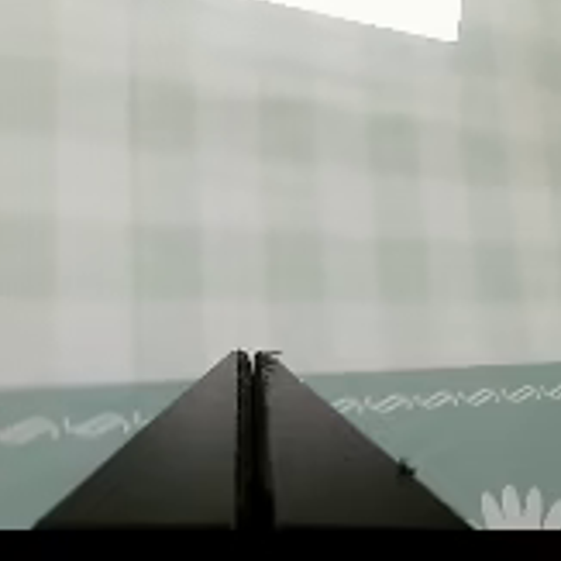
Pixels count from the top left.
**distance camera the spot at (x=414, y=290)**
approximately 477 mm

**i need the depth for the spot at (x=149, y=160)**
approximately 406 mm

**Which is closest to the camera between the spot at (x=294, y=294) and the spot at (x=452, y=84)?**
the spot at (x=294, y=294)

**What's the straight distance from the spot at (x=149, y=160) over to the spot at (x=294, y=294)?**
approximately 104 mm

**I'd like to know the distance between the spot at (x=414, y=290) and the spot at (x=469, y=252).**
approximately 49 mm

**What's the depth of the spot at (x=335, y=163) in this frame?**
approximately 460 mm

**Can you estimate how far the spot at (x=425, y=239) is from the spot at (x=452, y=84)?**
approximately 103 mm

**Quick one: depth of the spot at (x=469, y=252)?**
approximately 501 mm

